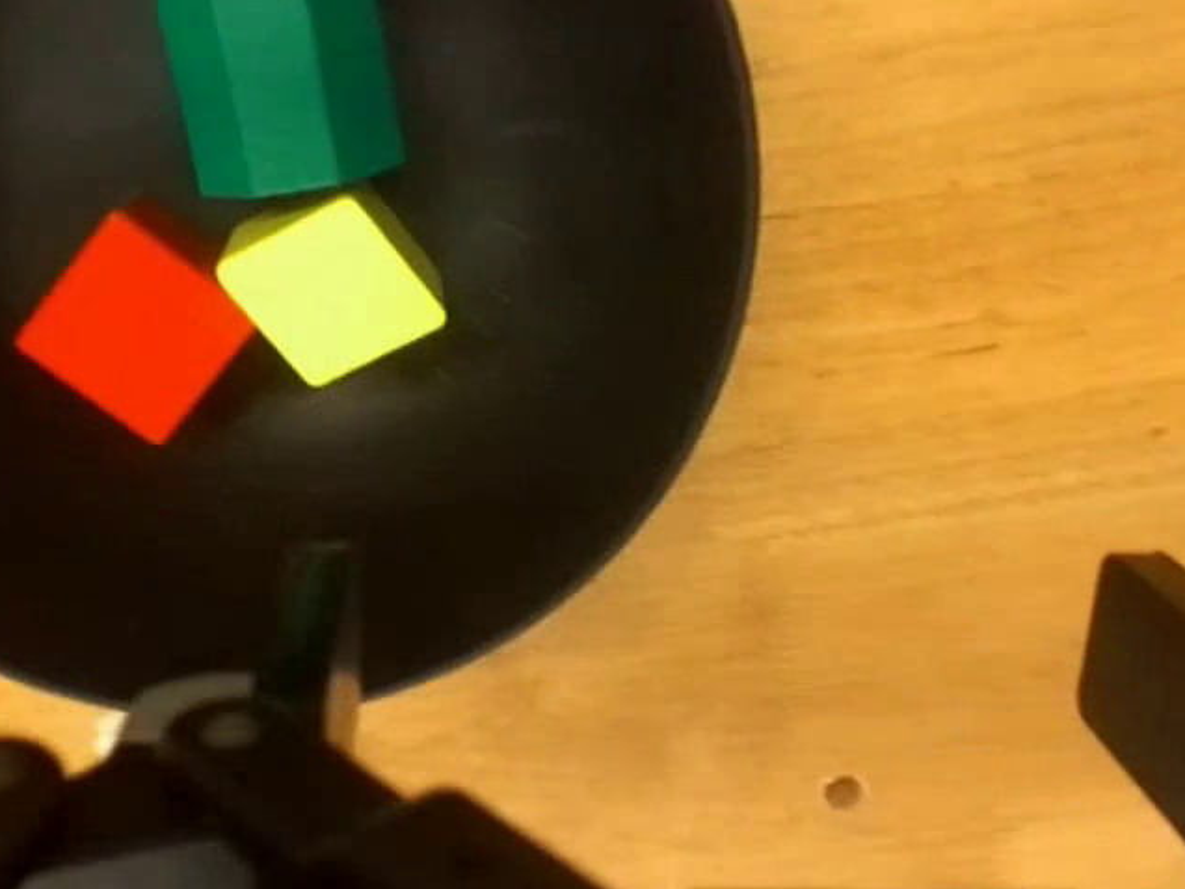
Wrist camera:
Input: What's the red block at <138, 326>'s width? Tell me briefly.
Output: A gripper closing on the red block at <138, 326> needs an opening of about 1.3 inches.
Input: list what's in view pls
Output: A black dish, a red block, a yellow block, a green block, gripper fingers and a wooden surface.
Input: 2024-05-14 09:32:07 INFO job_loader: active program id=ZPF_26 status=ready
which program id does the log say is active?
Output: The active program id is ZPF_26.
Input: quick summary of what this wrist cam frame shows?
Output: A gripper is positioned over a wooden surface beside a round black dish holding red, yellow and green blocks.
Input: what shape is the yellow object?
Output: It's a cube.
